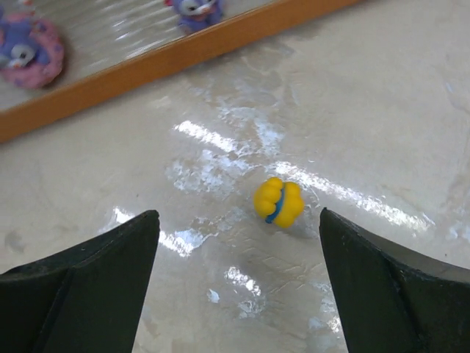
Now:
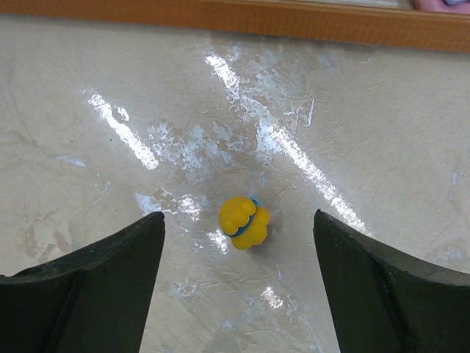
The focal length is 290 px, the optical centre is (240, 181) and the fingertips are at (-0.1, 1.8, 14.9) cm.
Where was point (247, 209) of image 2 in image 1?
[276, 185]
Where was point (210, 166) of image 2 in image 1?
[230, 178]
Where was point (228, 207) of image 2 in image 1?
[259, 190]
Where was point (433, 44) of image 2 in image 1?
out of view
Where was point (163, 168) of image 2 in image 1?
[190, 199]
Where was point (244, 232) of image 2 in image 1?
[282, 208]
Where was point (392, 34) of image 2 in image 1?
[326, 2]
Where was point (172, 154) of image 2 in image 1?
[193, 183]
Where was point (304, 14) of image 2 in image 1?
[248, 21]
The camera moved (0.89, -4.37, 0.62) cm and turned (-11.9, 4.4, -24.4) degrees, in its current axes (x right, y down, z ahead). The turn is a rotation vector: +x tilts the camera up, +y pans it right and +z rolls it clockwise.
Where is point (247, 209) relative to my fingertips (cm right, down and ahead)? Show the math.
In image 1: (276, 185)
Lens distortion: small
With the camera's turn undone = (276, 185) rotated by (11.9, -4.4, 24.4) degrees = (262, 136)
Disparity in y = 136 - 209 = -73 px
Pixels from centre = 136 - 181 = -45 px
Depth = (focal length * move down - pixels from centre * move ahead) / disparity = (290 * (-4.37) - (-45) * 0.62) / (-73) = (-1267.3 - (-27.9)) / (-73) = -1239.4 / (-73) = 17.0 cm
Right of the camera = (x - centre x) * depth / focal length = (247 - 240) * 17.0 / 290 = 0.4 cm
Down from the camera = (y - centre y) * depth / focal length = (209 - 181) * 17.0 / 290 = 1.6 cm
Offset = (right, down, depth) - fingertips = (0.4, 1.6, 17.0) - (-0.1, 1.8, 14.9) = (0.5, -0.2, 2.1) cm
If I closed now, would that point be between the fingertips? maybe
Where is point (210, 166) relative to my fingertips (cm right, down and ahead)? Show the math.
In image 1: (230, 178)
Lens distortion: small
With the camera's turn undone = (230, 178) rotated by (11.9, -4.4, 24.4) degrees = (223, 110)
Disparity in y = 110 - 166 = -56 px
Pixels from centre = 110 - 181 = -71 px
Depth = (focal length * move down - pixels from centre * move ahead) / disparity = (290 * (-4.37) - (-71) * 0.62) / (-56) = (-1267.3 - (-44.02)) / (-56) = -1223.28 / (-56) = 21.8 cm
Right of the camera = (x - centre x) * depth / focal length = (210 - 240) * 21.8 / 290 = -2.3 cm
Down from the camera = (y - centre y) * depth / focal length = (166 - 181) * 21.8 / 290 = -1.1 cm
Offset = (right, down, depth) - fingertips = (-2.3, -1.1, 21.8) - (-0.1, 1.8, 14.9) = (-2.2, -2.9, 6.9) cm
If I closed now, would that point be between the fingertips? no
